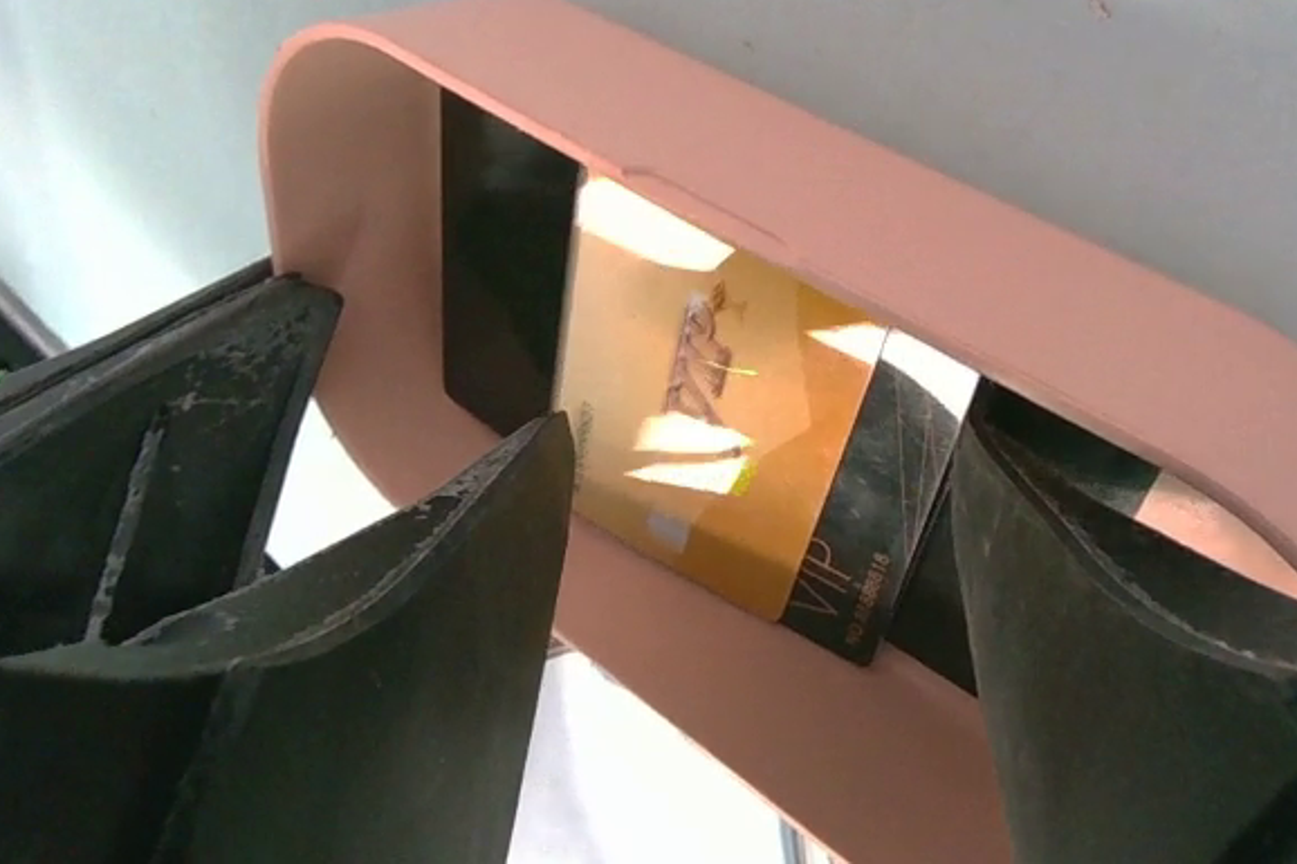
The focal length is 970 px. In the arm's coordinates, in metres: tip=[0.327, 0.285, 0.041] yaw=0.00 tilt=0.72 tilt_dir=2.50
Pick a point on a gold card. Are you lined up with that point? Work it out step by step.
Gold card: at (714, 429)
Spot straight below the gripper: (805, 395)
Gap right in the image: about -0.018 m
Gap up in the image: about -0.013 m
Image right, in the arm's axes = (cos(yaw), sin(yaw)) = (cos(0.00), sin(0.00)) = (1.000, 0.000)
Image up, in the arm's axes = (-sin(yaw), cos(yaw)) = (0.000, 1.000)
Move = gap right * image right + gap up * image up = -0.018 * (1.000, 0.000) + (-0.013) * (0.000, 1.000) = (-0.018, -0.013) m
Target = tip + move = (0.327, 0.285) + (-0.018, -0.013) = (0.309, 0.272) m
Length of the move = sqrt((-0.018)^2 + (-0.013)^2) = 0.022 m
Lined up (within 0.02 m)? 0.022 >= 0.02, so no
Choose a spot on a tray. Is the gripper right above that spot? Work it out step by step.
Tray: at (817, 225)
Spot straight below the gripper: (805, 395)
Gap right in the image: about 0.014 m
Gap up in the image: about 0.040 m
Image right, in the arm's axes = (cos(yaw), sin(yaw)) = (cos(0.00), sin(0.00)) = (1.000, 0.000)
Image up, in the arm's axes = (-sin(yaw), cos(yaw)) = (0.000, 1.000)
Move = gap right * image right + gap up * image up = 0.014 * (1.000, 0.000) + 0.040 * (0.000, 1.000) = (0.014, 0.040) m
Target = tip + move = (0.327, 0.285) + (0.014, 0.040) = (0.341, 0.325) m
Length of the move = sqrt(0.014^2 + 0.040^2) = 0.042 m
Lined up (within 0.02 m)? 0.042 >= 0.02, so no
